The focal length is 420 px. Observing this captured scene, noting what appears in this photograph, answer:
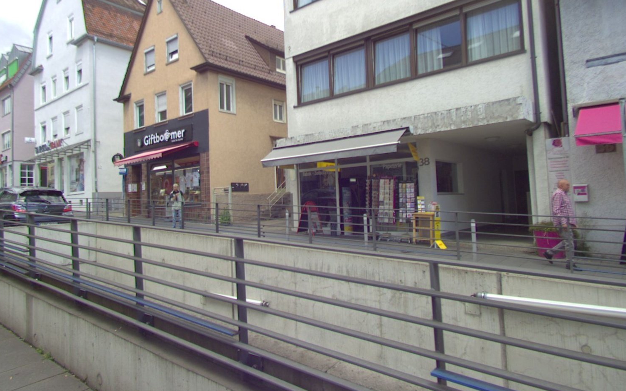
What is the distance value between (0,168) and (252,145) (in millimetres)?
29186

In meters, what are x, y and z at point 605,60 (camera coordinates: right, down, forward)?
(6.31, -2.87, 9.68)

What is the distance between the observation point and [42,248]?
8177 mm

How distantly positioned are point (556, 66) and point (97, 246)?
12860 mm

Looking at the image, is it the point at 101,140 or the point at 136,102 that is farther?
the point at 101,140

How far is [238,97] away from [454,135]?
1065 centimetres

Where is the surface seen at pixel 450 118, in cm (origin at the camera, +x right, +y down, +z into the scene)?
(336, -184, 1069)

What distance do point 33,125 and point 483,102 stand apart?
3659cm

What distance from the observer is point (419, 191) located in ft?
41.1

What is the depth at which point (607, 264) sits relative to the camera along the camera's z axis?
9.23m

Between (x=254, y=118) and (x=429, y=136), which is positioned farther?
(x=254, y=118)

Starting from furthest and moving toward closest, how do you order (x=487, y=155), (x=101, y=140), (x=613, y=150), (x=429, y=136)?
(x=101, y=140) > (x=487, y=155) > (x=429, y=136) > (x=613, y=150)

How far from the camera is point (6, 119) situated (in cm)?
3383

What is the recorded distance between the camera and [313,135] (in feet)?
43.4

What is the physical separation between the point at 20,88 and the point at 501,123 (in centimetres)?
3771

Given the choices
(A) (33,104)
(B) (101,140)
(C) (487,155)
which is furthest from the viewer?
(A) (33,104)

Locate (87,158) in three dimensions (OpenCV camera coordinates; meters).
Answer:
(-13.82, -2.17, 24.47)

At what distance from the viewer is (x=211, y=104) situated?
17806 millimetres

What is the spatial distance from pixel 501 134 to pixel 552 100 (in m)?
1.60

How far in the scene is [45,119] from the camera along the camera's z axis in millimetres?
28477

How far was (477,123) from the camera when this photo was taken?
10280mm

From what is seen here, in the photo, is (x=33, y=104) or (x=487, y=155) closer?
(x=487, y=155)

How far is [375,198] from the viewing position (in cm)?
1277
